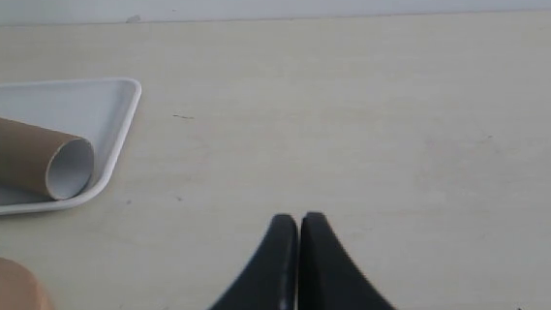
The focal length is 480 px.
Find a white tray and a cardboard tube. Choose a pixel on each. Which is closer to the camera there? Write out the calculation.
White tray: pixel (111, 97), depth ≈ 50.4 cm
Cardboard tube: pixel (38, 162), depth ≈ 35.8 cm
Depths: 35.8 < 50.4
Closer to the camera: cardboard tube
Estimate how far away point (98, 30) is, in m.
0.655
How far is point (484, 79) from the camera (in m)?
0.519
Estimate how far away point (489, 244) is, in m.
0.335
